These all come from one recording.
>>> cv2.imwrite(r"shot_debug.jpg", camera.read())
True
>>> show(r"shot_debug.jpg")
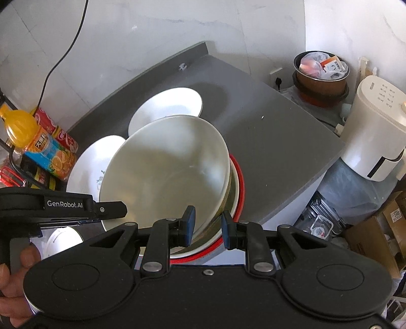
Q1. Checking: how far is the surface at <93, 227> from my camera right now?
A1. 13.1in.

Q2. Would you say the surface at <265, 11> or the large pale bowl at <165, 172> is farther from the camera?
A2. The surface at <265, 11>.

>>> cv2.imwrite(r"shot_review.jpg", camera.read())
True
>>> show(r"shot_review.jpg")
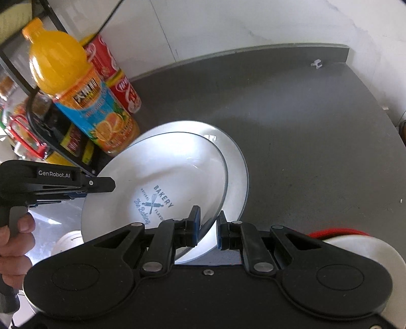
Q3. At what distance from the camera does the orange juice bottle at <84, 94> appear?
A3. 8.1in.

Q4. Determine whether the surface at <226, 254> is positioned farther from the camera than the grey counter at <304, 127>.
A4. No.

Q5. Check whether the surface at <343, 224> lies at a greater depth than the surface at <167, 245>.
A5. Yes.

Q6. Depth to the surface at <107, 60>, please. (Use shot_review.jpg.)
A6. 11.2in.

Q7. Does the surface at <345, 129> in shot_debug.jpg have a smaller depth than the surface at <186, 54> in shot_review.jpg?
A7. No.

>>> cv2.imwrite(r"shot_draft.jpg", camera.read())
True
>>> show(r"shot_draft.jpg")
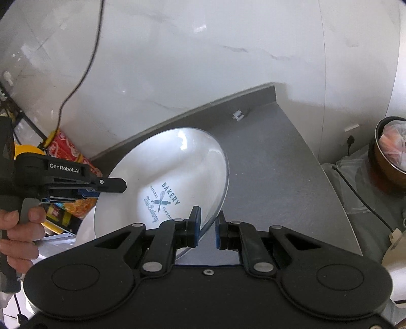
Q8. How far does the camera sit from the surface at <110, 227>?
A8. 7.2in.

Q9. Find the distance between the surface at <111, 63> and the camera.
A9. 12.3in.

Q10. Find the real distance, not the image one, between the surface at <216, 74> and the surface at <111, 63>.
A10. 8.9in.

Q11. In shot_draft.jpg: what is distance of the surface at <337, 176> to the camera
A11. 19.7in.

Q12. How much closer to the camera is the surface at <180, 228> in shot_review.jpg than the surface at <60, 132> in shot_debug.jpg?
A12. 13.1in.

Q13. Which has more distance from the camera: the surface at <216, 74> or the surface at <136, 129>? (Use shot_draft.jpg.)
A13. The surface at <136, 129>.

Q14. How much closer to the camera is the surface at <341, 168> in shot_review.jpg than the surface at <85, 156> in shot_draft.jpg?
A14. 10.1in.

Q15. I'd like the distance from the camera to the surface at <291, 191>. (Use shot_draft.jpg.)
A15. 11.4in.

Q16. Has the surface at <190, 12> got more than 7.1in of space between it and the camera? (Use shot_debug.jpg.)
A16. Yes.

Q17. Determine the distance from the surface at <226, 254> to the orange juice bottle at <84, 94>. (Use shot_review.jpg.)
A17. 11.0in.

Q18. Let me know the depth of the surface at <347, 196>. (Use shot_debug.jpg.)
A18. 19.7in.

